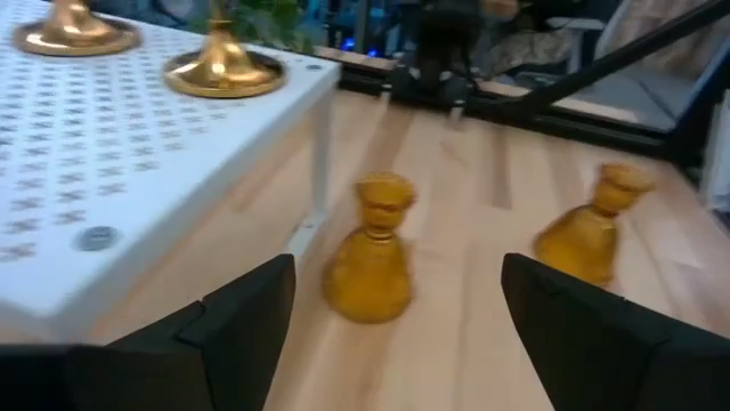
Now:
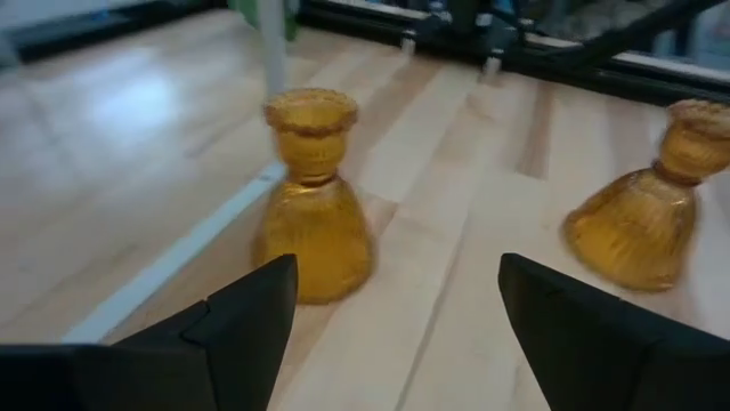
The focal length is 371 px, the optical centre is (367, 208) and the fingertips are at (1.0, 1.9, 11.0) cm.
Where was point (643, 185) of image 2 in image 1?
[584, 217]
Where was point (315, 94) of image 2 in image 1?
[387, 180]
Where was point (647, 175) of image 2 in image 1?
[586, 210]
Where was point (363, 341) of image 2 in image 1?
[419, 349]
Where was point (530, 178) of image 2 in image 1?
[504, 210]
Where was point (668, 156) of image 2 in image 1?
[598, 198]
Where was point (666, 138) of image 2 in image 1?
[597, 186]
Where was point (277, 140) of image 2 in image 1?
[361, 212]
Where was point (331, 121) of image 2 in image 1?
[398, 201]
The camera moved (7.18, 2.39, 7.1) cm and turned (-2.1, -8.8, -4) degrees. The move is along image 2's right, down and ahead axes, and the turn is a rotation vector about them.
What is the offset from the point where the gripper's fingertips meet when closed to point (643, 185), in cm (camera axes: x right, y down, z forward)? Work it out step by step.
Same point in image 1: (584, 217)
Lens distortion: small
Without the rotation = (584, 217) rotated by (2.1, 8.8, 4) degrees = (668, 223)
Shift in y = 223 - 185 = 38 px
Pixels from centre = 223 - 208 = 15 px
Depth = (focal length * move down - pixels from centre * move ahead) / shift = (371 * 2.39 - 15 * 7.1) / 38 = (886.69 - 106.5) / 38 = 780.19 / 38 = 20.5 cm
Right of the camera ≈ 15.5 cm
Down from the camera ≈ -1.3 cm
From the fingertips = (right, down, depth) - fingertips = (15.5, -1.3, 20.5) - (1.0, 1.9, 11.0) = (14.5, -3.2, 9.5) cm
Would closing now pinch that exact spot? no
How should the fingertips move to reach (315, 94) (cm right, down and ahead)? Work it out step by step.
Same point in image 1: (387, 180)
Lens distortion: small
Without the rotation = (387, 180) rotated by (2.1, 8.8, 4) degrees = (448, 169)
Shift in x = 448 - 315 = 133 px
Pixels from centre = 448 - 367 = 81 px
Depth = (focal length * move right - pixels from centre * move ahead) / shift = (371 * 7.18 - 81 * 7.1) / 133 = (2663.78 - 575.1) / 133 = 2088.68 / 133 = 15.7 cm
Right of the camera = (x - centre x) * depth / focal length = (315 - 367) * 15.7 / 371 = -2.2 cm
Down from the camera = (y - centre y) * depth / focal length = (94 - 208) * 15.7 / 371 = -4.8 cm
From the fingertips = (right, down, depth) - fingertips = (-2.2, -4.8, 15.7) - (1.0, 1.9, 11.0) = (-3.2, -6.7, 4.7) cm
Would closing now pinch that exact spot? no
